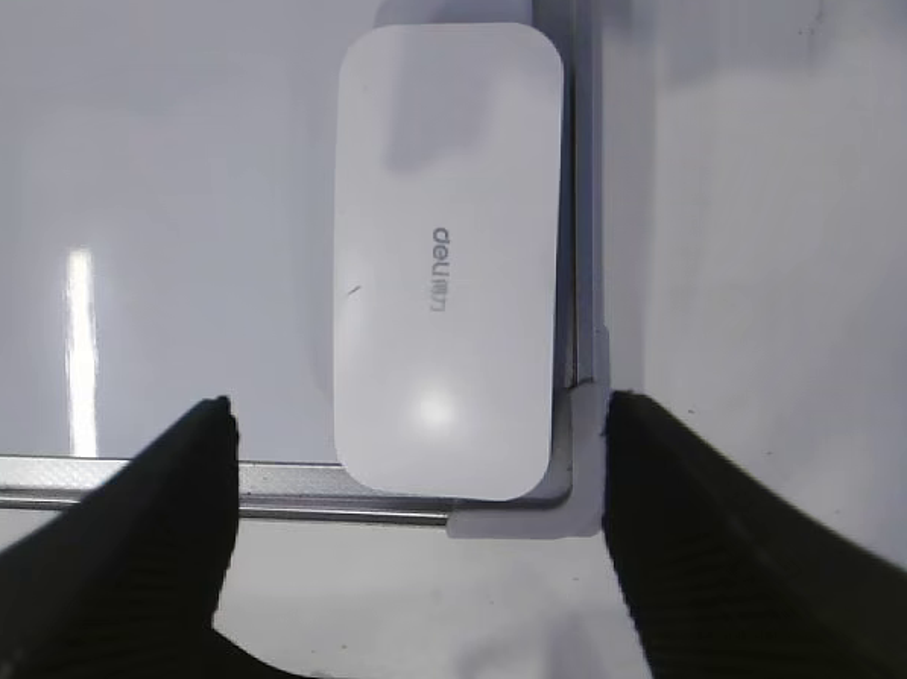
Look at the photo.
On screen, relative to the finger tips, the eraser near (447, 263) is higher.
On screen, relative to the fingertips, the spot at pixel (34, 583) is lower.
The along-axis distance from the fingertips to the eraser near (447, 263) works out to 3.4 in.
